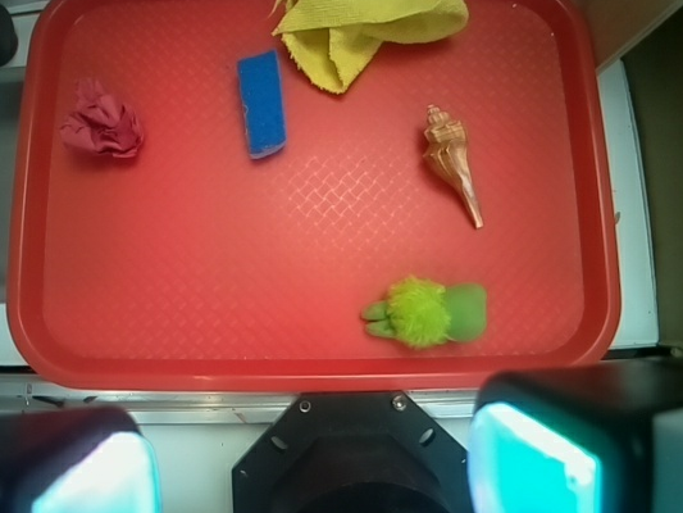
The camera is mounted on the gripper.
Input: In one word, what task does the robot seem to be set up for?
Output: Sorting
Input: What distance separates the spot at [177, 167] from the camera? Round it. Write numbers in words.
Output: twenty-eight centimetres
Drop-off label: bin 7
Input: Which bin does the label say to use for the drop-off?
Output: Bin 7
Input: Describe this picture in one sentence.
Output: A camera looks down past a gripper at a red tray holding a crumpled piece of paper, a blue block, a yellow cloth, a spiral shell and a fuzzy green object.
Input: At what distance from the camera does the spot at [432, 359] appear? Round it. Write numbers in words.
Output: twenty-seven centimetres
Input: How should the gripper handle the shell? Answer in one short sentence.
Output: Grip it gently around its wider part, so the thin tip doesn't snap.
